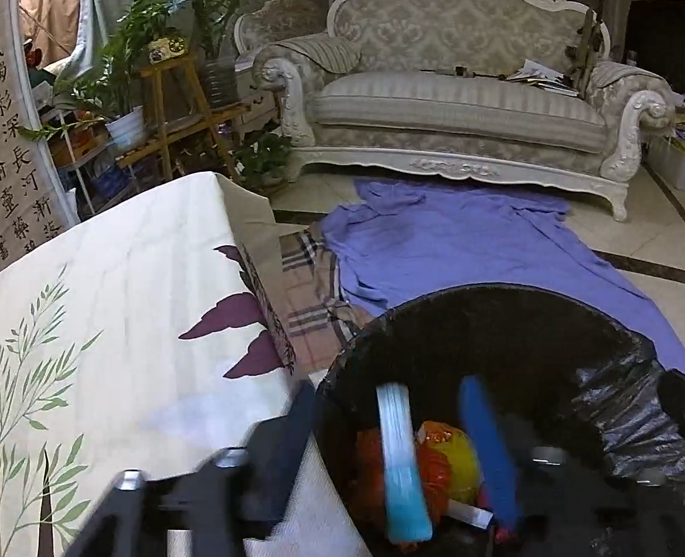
Which one's nearer, the point at (485, 290) or the point at (633, 182)?

The point at (485, 290).

Which one's nearer, the point at (142, 264) or the point at (517, 47)?

The point at (142, 264).

Which one's nearer, the point at (317, 294) or the point at (170, 227)?

The point at (170, 227).

How far from the camera would you say the point at (631, 264) is?

Approx. 104.5 centimeters.

Give an estimate of the distance between the point at (170, 227) and the point at (317, 294).

Approx. 84.5 centimeters.

The point at (633, 182) is how far from the point at (631, 264)?

Approx. 93.4 centimeters.

